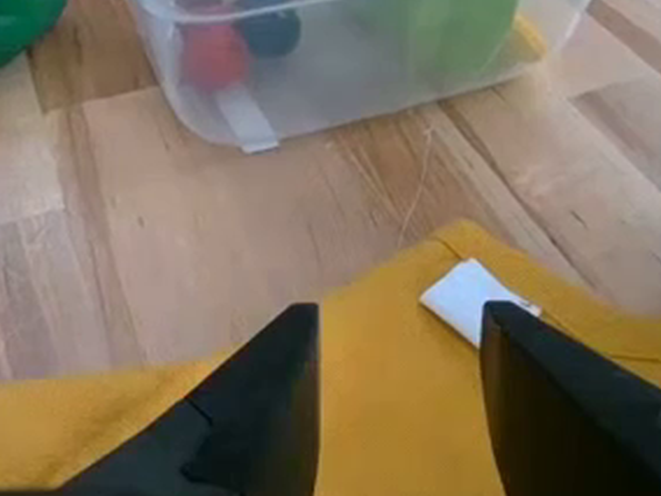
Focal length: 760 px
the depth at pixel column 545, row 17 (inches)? 10.2
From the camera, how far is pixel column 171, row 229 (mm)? 230
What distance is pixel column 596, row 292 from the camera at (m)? 0.220
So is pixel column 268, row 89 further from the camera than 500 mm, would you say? No.
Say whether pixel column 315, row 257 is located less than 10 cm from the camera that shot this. No.
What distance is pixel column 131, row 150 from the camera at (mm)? 252
